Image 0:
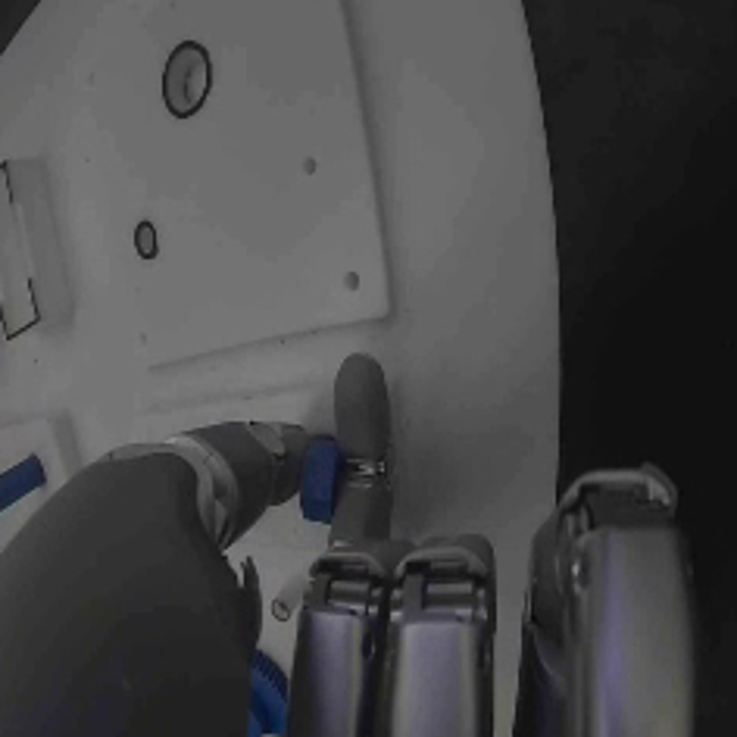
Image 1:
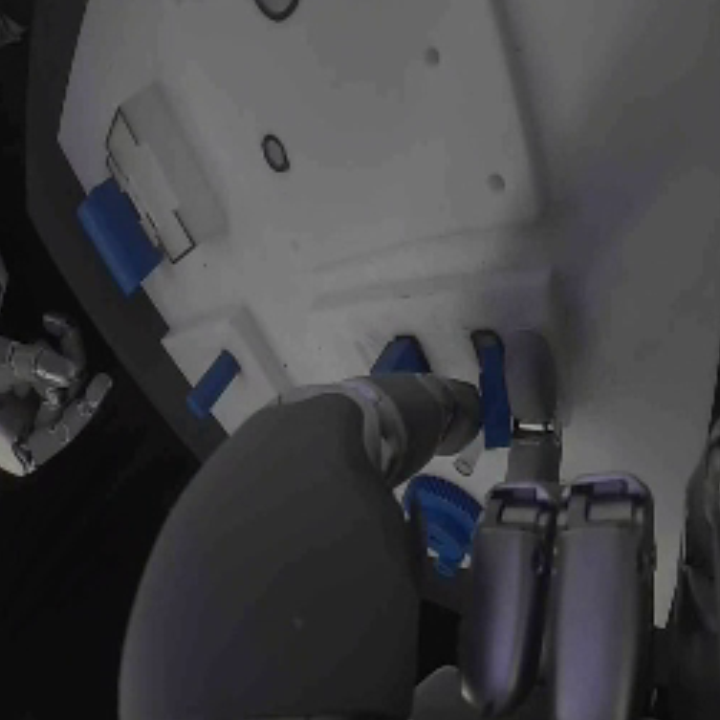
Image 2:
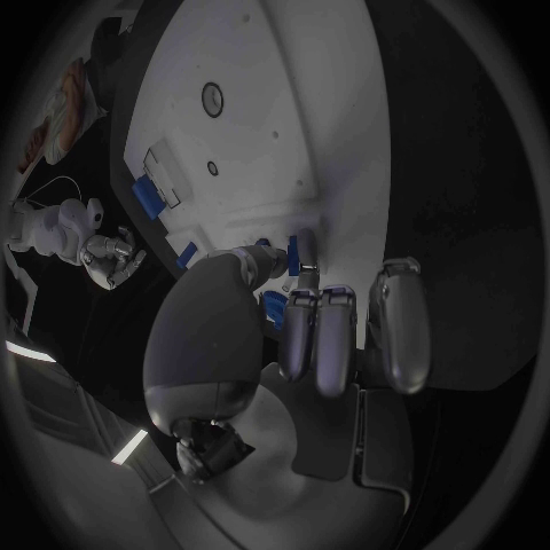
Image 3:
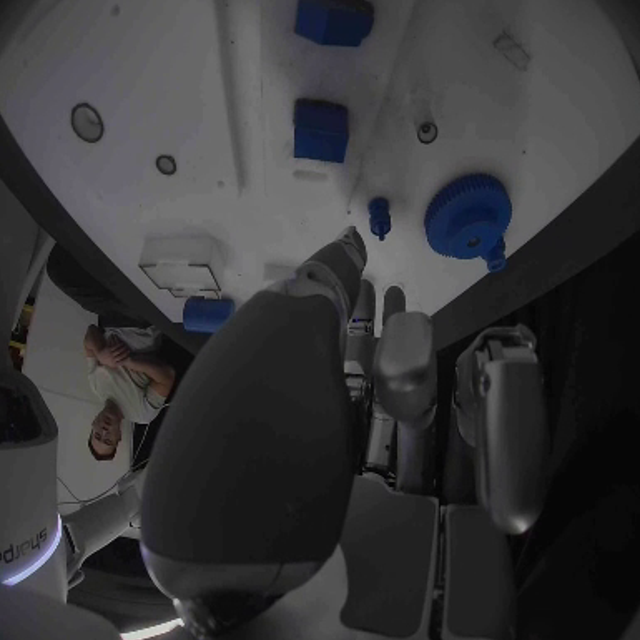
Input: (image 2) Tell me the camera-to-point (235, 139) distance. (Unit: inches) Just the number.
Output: 3.8
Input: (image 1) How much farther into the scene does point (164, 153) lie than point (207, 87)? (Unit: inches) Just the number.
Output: 1.1
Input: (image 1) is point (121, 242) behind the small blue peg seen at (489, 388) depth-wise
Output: Yes.
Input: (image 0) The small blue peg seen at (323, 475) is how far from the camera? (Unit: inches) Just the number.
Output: 5.0
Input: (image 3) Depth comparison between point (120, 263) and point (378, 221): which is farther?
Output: point (120, 263)
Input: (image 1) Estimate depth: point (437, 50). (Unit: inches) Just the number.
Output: 3.4
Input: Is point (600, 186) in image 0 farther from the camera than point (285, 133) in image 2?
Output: Yes.
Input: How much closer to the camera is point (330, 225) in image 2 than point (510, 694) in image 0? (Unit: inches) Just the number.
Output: 1.1
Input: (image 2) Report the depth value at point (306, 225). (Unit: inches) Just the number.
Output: 4.8
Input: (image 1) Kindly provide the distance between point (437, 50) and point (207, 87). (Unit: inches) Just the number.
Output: 3.9
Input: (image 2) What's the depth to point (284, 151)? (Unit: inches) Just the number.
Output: 3.5
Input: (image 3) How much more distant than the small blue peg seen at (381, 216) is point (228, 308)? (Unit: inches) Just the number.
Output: 4.3
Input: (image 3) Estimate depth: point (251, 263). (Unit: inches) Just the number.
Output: 7.7
